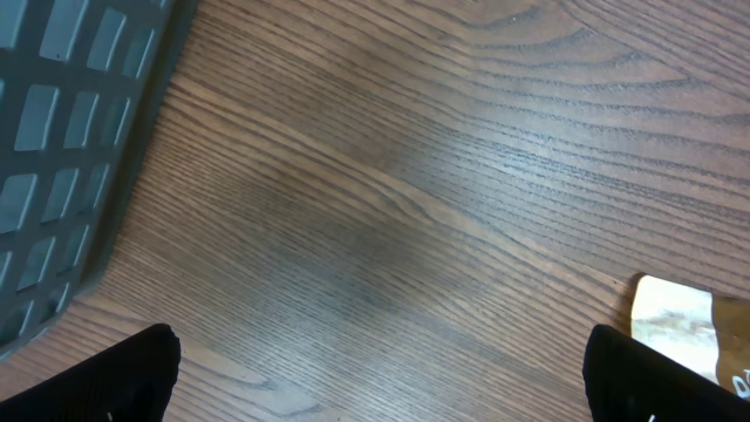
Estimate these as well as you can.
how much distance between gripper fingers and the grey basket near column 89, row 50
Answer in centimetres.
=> Around 16.4 centimetres
